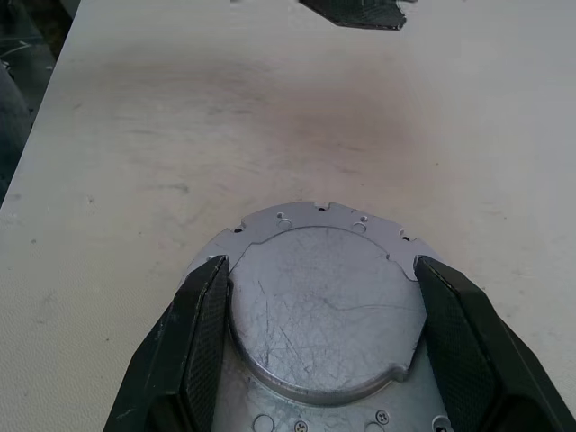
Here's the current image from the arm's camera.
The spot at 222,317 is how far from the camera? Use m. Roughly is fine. 0.09 meters
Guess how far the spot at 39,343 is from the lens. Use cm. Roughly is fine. 11 centimeters
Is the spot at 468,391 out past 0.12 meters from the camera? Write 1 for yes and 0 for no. 0
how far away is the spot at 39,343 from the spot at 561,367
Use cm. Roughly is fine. 17 centimeters
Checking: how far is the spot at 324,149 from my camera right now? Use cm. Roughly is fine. 17 centimeters
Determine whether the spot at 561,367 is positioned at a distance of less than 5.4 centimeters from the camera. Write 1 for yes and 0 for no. 0
